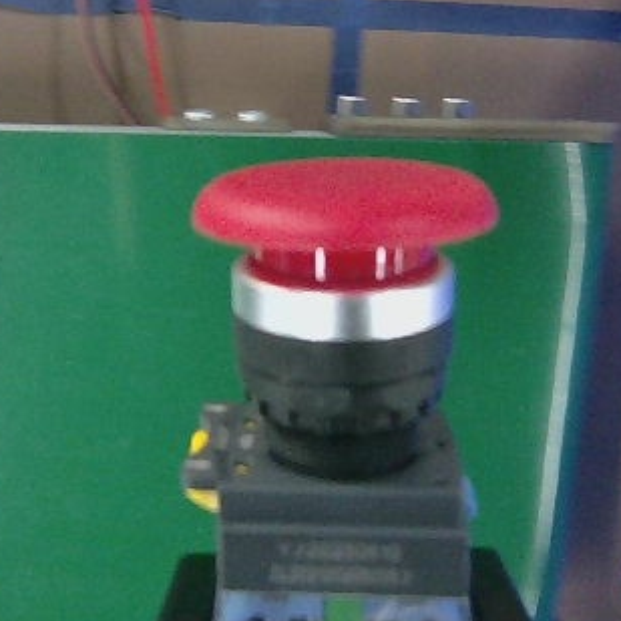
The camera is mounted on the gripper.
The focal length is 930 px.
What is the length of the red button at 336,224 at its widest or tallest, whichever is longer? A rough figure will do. 4 centimetres
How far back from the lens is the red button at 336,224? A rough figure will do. 12 centimetres
